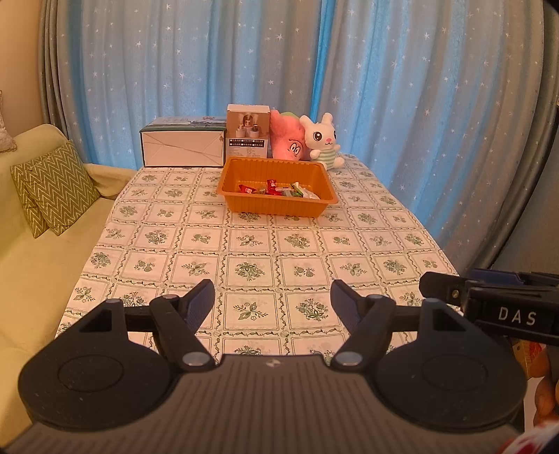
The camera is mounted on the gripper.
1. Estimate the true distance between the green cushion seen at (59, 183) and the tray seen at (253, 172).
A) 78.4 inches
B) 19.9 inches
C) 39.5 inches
C) 39.5 inches
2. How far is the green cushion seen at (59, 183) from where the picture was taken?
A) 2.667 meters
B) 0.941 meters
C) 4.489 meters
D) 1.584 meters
B) 0.941 meters
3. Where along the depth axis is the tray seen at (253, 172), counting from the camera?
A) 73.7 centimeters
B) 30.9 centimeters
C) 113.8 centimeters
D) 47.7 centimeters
A) 73.7 centimeters
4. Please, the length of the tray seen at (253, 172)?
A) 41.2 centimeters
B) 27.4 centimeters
B) 27.4 centimeters
